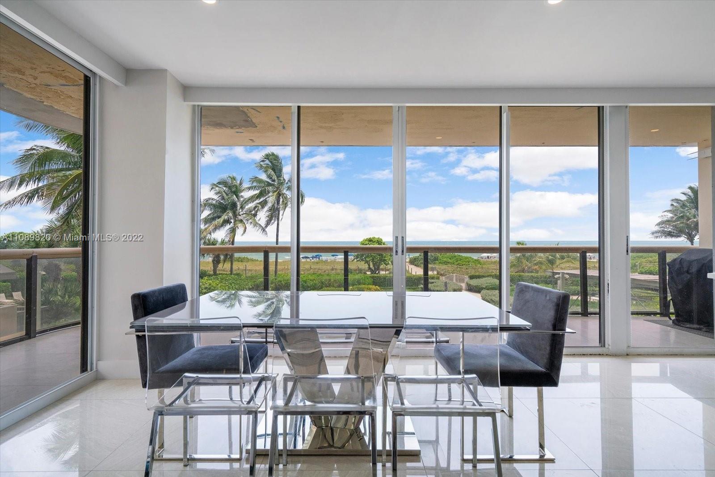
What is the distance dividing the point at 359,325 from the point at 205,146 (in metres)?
3.13

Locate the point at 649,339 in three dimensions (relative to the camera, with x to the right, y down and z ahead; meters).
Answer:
(2.95, 1.02, 4.13)

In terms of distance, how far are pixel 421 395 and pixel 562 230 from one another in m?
3.06

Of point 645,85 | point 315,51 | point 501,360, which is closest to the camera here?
point 501,360

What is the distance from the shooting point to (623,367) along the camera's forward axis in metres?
3.73

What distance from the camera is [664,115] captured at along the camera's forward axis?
4.16 metres

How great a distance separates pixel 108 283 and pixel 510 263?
146 inches

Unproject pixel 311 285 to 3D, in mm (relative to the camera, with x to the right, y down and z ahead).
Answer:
(-473, 480, 4176)

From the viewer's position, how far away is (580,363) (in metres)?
3.86

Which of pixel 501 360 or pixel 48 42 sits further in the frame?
pixel 48 42

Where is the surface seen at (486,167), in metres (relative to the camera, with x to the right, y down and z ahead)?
(1.33, -0.73, 4.18)

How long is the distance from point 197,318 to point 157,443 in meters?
0.88

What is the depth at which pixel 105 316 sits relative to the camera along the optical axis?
11.3 ft

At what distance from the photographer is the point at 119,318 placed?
3443 millimetres

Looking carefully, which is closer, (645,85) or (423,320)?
(423,320)

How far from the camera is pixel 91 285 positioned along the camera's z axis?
3.38 meters

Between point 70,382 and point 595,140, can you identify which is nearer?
point 70,382

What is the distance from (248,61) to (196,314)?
7.42ft

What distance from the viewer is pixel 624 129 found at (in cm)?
413

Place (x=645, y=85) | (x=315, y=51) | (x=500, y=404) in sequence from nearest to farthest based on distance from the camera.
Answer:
(x=500, y=404), (x=315, y=51), (x=645, y=85)

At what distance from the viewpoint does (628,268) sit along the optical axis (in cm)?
411

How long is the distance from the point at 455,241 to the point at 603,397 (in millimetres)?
1821

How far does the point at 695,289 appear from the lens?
409cm
